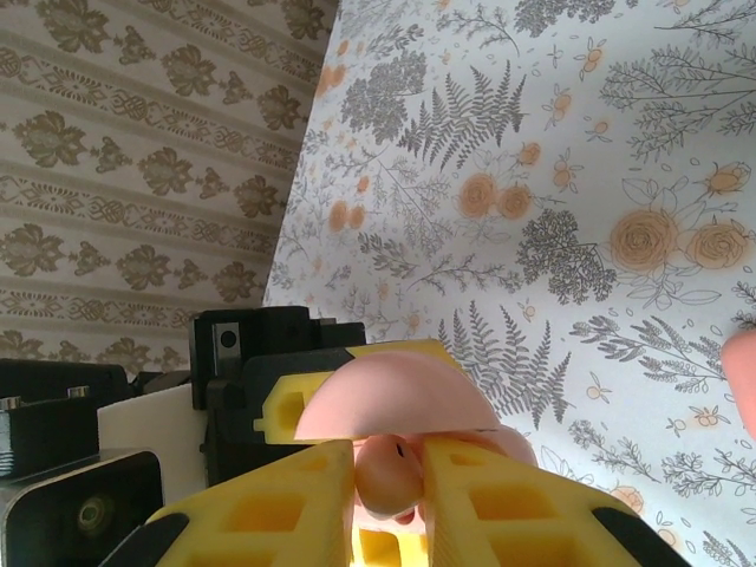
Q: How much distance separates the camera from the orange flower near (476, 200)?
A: about 40.5cm
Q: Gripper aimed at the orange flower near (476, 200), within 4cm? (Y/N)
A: N
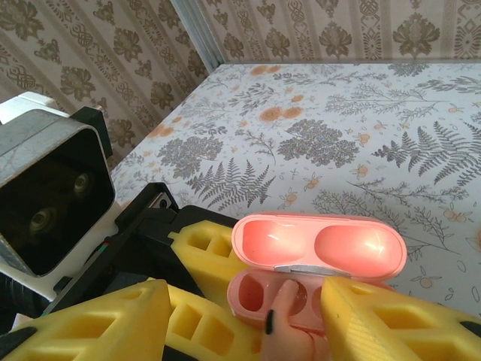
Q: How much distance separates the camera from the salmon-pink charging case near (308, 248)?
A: about 10.3cm
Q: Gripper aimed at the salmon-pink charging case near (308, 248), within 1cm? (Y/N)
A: N
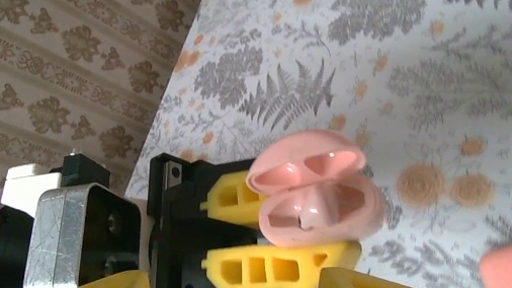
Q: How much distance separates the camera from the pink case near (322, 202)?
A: about 14.0cm
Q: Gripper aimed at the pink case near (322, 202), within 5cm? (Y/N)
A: Y
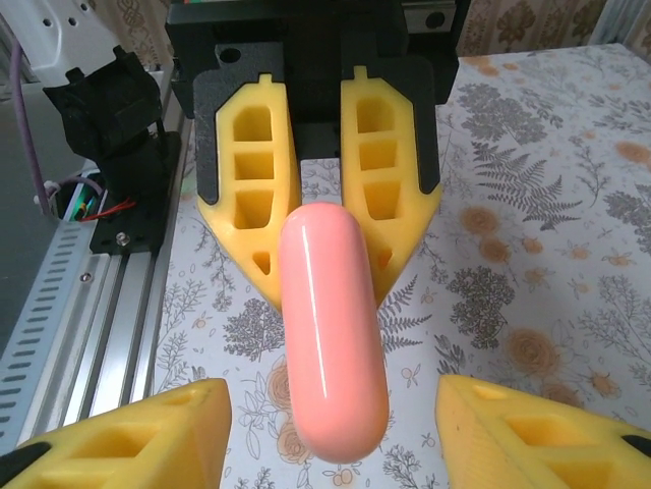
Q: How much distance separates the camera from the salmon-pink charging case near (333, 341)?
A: about 8.0cm
